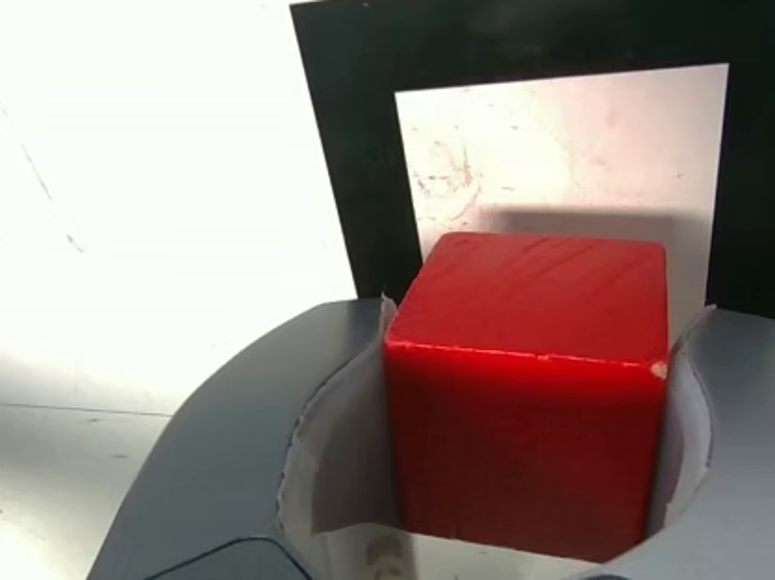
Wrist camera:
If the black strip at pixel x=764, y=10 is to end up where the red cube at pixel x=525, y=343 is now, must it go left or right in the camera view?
left

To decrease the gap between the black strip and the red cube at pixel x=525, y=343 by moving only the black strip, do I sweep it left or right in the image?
left

